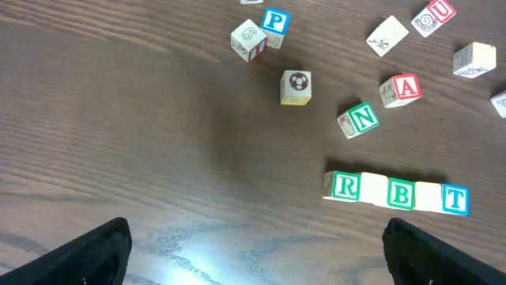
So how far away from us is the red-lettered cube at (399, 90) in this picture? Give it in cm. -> 29.3 centimetres
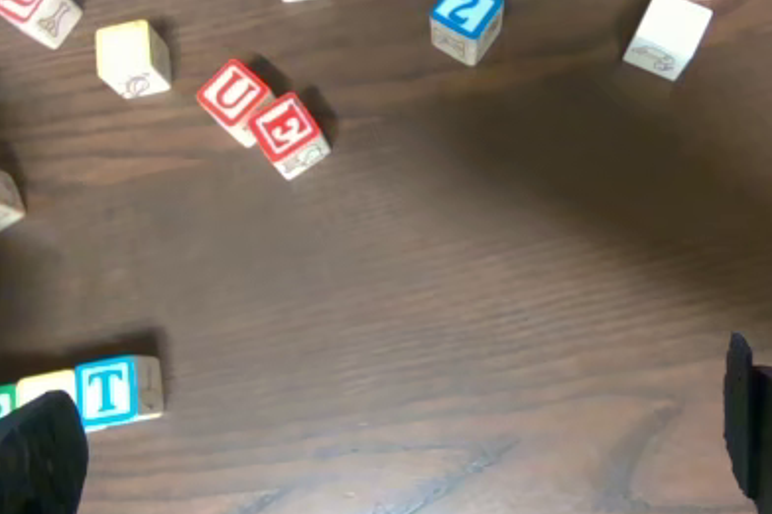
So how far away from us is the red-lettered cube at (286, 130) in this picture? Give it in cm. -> 33.0 centimetres
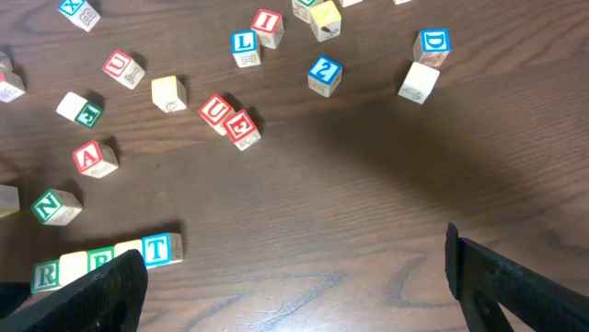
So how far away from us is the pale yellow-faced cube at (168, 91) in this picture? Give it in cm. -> 35.0 centimetres
